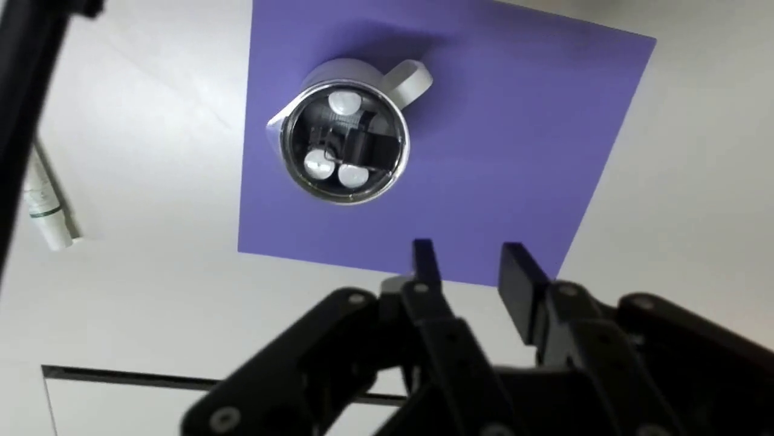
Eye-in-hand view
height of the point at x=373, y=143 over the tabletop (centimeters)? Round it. 9 centimeters
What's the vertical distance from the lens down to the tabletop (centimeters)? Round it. 38 centimeters
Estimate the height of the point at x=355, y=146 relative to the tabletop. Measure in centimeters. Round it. 9 centimeters
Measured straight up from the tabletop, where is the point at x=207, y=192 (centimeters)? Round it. 0 centimeters
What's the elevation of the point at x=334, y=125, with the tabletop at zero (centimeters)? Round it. 8 centimeters
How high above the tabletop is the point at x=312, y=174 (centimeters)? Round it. 9 centimeters
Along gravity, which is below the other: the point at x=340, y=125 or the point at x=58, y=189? the point at x=58, y=189
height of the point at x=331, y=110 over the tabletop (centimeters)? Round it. 8 centimeters
